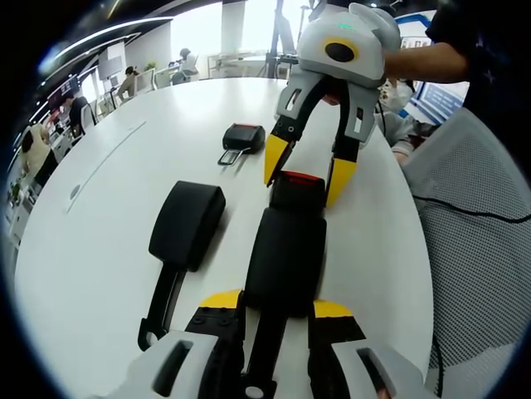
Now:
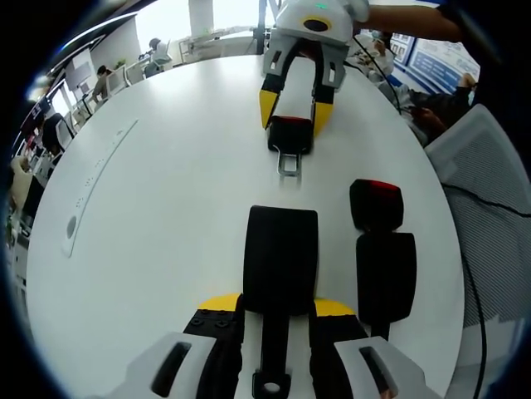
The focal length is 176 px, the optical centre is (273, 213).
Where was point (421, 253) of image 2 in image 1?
[358, 260]
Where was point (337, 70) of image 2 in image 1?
moved
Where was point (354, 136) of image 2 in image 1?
[310, 145]
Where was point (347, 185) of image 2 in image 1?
hidden
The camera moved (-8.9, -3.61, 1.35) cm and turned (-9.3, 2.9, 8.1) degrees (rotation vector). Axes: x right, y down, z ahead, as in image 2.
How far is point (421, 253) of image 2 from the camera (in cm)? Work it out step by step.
Same point in image 1: (358, 260)
Lens distortion: too large to triangulate
Depth by eye ≈ 14.1 cm
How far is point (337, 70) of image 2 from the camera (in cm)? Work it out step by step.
Same point in image 1: it moved, so can't triangulate
Depth by eye ≈ 14.6 cm
